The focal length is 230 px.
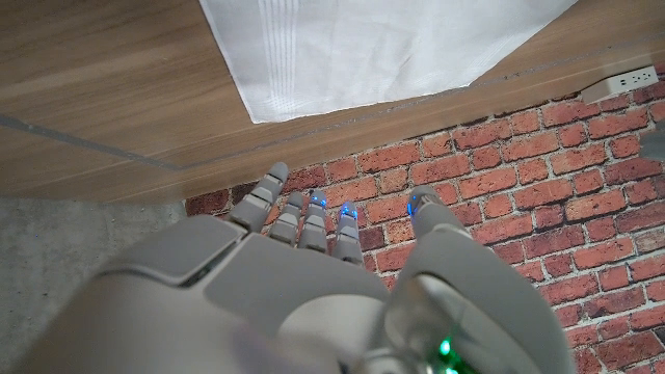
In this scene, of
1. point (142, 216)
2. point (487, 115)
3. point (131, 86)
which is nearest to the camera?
point (131, 86)

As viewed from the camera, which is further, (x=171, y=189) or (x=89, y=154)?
(x=171, y=189)

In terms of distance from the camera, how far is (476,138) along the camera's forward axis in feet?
2.31

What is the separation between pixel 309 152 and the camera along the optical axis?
563 mm

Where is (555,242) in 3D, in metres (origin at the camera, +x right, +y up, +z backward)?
(0.652, -0.131, -0.689)

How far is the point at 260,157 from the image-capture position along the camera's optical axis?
1.657 ft

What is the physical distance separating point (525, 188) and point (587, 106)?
12.39 inches

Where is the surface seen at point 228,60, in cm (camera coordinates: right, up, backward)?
(-10.0, 11.4, -21.3)

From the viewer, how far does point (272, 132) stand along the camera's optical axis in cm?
39.8

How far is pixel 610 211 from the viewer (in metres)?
0.70

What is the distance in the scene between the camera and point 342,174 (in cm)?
69.5

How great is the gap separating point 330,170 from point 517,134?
0.58 metres

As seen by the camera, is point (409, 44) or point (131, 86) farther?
point (409, 44)

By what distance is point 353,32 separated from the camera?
0.22 m

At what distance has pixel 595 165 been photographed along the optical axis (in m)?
0.70

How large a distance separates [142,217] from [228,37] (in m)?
0.63

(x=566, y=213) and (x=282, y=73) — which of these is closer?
(x=282, y=73)

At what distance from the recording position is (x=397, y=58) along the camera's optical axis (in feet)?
0.92

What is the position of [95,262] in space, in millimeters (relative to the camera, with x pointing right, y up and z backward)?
(-500, -129, -477)

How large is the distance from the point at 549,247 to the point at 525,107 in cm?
39.8

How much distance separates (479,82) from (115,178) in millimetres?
677

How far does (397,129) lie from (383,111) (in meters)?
0.16

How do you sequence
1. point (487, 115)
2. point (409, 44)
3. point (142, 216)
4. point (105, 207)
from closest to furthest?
point (409, 44) < point (105, 207) < point (142, 216) < point (487, 115)
